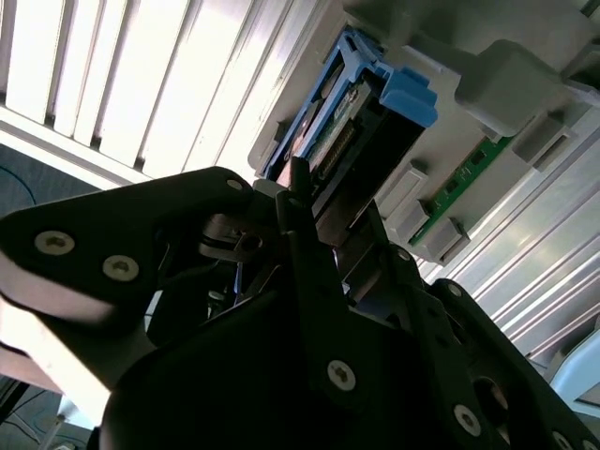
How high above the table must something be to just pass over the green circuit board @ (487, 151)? 1.2 inches
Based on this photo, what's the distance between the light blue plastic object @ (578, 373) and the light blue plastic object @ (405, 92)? 16.8 inches
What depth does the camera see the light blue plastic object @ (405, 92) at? 4.4 inches
